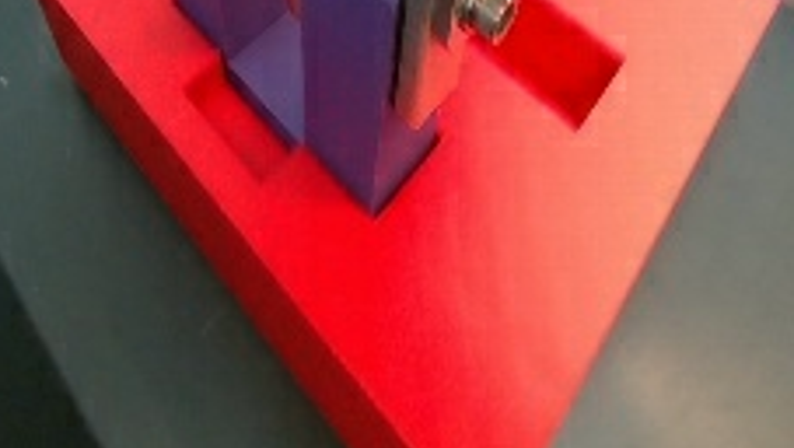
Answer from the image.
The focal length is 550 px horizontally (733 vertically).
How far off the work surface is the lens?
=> approximately 19.1cm
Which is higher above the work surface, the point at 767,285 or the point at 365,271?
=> the point at 365,271
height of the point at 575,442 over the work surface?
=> approximately 0.0cm
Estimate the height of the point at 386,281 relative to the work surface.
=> approximately 5.2cm
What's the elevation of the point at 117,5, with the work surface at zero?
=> approximately 5.3cm
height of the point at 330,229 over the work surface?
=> approximately 5.2cm
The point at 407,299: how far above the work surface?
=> approximately 5.2cm
